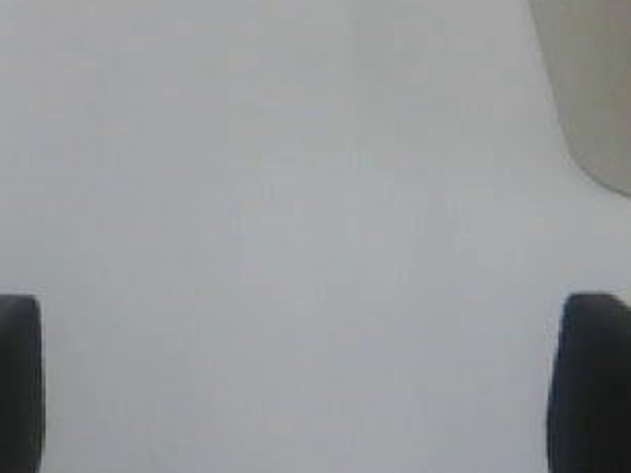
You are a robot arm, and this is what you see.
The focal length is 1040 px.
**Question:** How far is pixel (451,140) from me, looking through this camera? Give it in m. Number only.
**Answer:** 0.43

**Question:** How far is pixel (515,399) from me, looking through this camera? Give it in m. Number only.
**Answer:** 0.37

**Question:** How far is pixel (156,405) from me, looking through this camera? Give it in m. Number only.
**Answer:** 0.37

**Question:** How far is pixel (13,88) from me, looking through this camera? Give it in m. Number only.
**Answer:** 0.45

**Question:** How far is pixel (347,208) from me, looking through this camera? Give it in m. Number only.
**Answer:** 0.41

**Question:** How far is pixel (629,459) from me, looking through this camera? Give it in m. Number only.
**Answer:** 0.10

